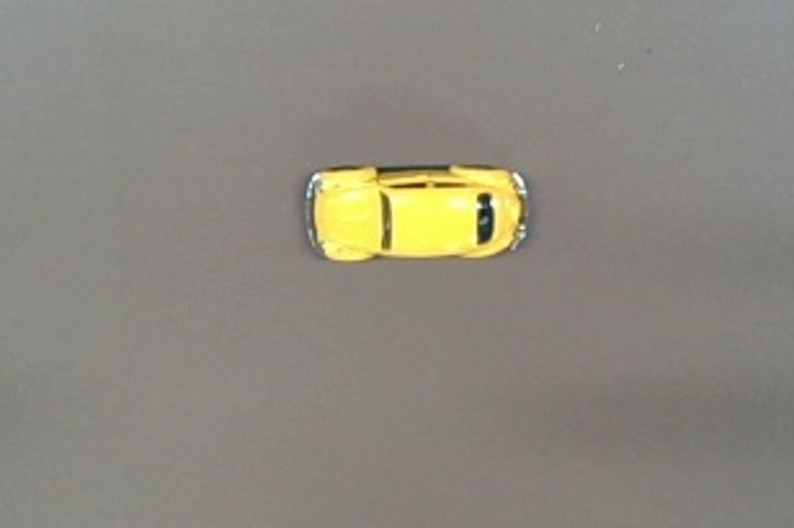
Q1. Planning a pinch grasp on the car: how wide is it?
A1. about 1.8 inches

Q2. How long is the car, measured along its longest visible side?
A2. about 4.4 inches

